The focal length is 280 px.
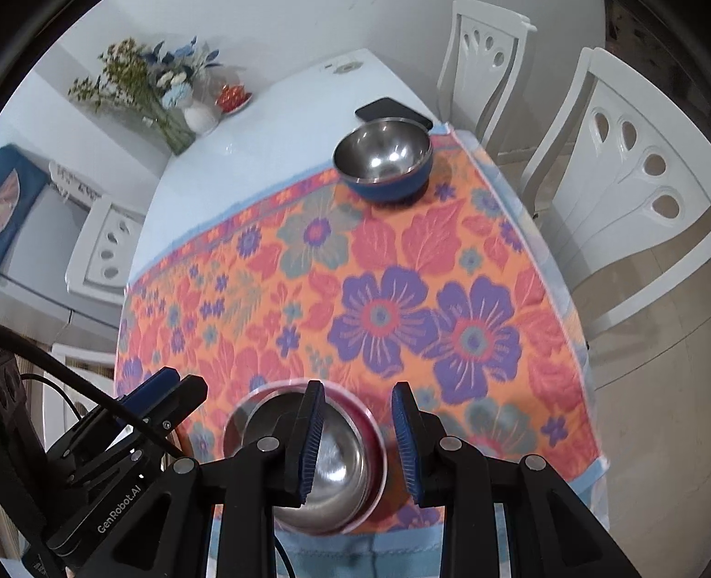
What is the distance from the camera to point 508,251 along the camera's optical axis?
266mm

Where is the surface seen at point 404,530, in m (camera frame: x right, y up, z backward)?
(0.047, -0.220, -0.188)

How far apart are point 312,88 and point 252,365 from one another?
698 mm

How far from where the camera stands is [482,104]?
1.803 ft

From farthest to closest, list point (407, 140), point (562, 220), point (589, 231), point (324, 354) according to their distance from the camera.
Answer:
point (562, 220) → point (589, 231) → point (407, 140) → point (324, 354)

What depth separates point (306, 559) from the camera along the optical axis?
198 millimetres

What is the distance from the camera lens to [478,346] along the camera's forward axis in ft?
0.790

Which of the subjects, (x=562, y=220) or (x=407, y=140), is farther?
(x=562, y=220)

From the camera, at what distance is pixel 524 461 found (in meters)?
0.058

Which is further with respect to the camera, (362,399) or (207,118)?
(207,118)

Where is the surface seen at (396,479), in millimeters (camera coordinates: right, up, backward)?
(38, -172, -214)

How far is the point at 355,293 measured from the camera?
308 mm

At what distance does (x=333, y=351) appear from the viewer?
28.9 cm

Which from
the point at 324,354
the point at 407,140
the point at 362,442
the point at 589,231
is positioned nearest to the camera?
the point at 362,442

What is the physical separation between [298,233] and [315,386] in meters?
0.298

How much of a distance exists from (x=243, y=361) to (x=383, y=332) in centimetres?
17.6

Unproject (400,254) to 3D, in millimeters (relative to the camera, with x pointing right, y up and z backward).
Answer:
(50, 39, -309)

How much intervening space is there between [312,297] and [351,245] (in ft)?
0.251

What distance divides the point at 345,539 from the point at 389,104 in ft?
2.112

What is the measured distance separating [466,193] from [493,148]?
0.390 meters

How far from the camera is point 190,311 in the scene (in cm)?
39.4

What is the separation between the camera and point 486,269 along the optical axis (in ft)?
0.876

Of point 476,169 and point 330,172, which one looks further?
point 330,172
